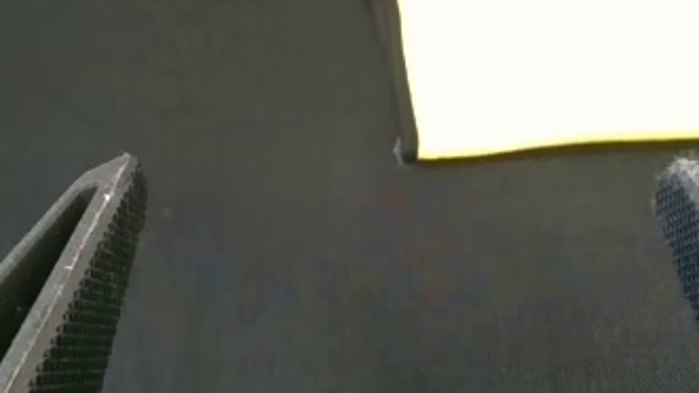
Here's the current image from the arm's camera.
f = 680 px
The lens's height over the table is 29.9 centimeters.
